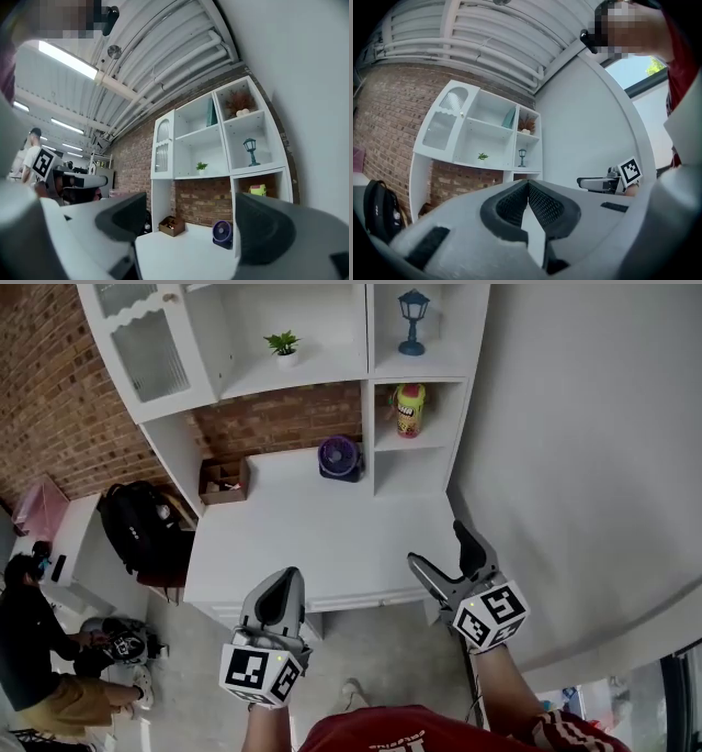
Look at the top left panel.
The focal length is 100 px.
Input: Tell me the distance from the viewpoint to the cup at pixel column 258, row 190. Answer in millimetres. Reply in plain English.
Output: The range from the camera to the cup at pixel column 258, row 190 is 344 mm.
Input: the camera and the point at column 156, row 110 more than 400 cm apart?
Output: no
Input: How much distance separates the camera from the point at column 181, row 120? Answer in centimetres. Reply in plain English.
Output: The point at column 181, row 120 appears at a camera distance of 99.3 cm.
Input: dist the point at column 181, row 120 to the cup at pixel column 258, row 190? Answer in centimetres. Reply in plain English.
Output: The real-world distance between the point at column 181, row 120 and the cup at pixel column 258, row 190 is approximately 86.4 cm.
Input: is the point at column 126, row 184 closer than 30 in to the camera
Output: no
